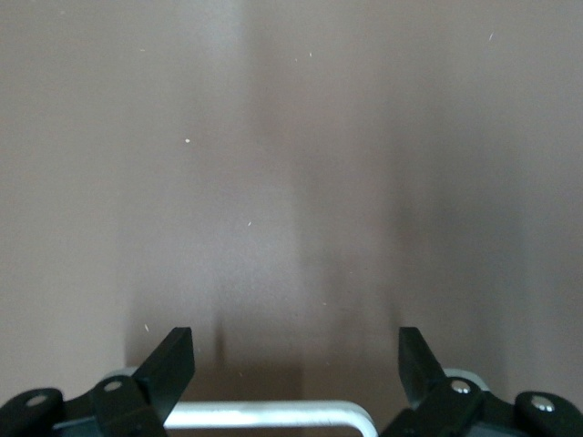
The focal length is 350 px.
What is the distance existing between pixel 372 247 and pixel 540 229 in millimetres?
137

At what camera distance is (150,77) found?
0.316 metres

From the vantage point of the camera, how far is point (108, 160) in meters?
0.319

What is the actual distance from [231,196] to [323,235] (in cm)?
8.8

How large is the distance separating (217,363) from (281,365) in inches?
2.28

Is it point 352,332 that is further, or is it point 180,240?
point 180,240

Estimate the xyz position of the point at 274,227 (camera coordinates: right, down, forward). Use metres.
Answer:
(-0.017, 0.004, 0.305)

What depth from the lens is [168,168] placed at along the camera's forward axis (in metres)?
0.315

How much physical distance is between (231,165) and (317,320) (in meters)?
0.153

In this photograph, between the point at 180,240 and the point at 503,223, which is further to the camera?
the point at 180,240

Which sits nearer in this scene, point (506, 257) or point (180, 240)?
point (506, 257)

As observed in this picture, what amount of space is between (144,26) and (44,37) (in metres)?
0.095

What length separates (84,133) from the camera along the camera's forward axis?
1.049 ft

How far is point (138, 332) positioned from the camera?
323 millimetres

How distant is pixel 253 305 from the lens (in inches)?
12.19

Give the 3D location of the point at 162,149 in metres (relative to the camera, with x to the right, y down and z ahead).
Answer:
(-0.118, -0.065, 0.315)

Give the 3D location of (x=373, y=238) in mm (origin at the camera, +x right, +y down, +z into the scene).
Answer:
(67, 14, 296)

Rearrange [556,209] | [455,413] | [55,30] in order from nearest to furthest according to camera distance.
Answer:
[455,413] < [556,209] < [55,30]

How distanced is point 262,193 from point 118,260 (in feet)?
0.489

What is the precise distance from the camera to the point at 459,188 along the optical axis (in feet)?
0.945

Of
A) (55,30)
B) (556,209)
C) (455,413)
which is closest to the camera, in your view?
(455,413)

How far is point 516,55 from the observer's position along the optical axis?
11.42 inches

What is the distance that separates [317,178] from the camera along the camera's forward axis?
300mm
